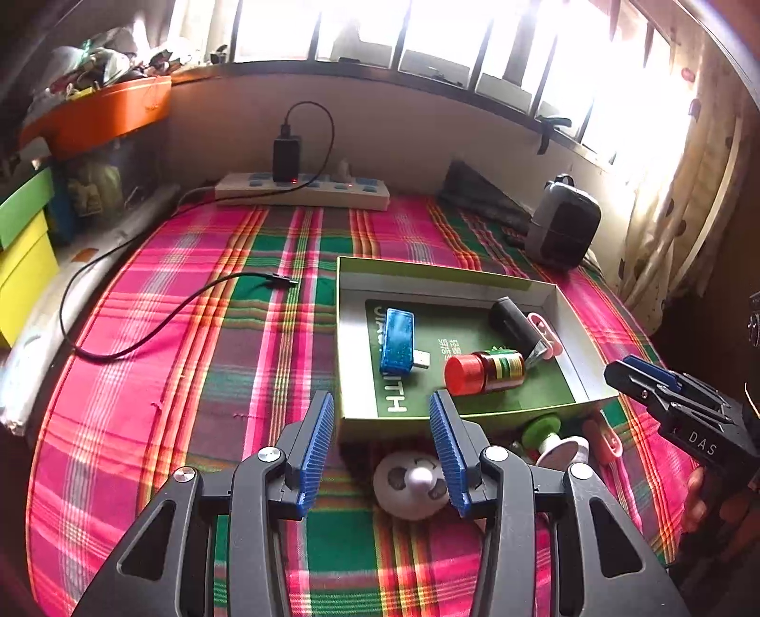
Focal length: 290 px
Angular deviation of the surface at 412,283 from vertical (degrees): 3
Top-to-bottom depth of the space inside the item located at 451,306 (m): 0.03
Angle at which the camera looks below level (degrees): 42
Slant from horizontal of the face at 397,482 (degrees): 29
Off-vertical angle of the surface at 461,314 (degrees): 88
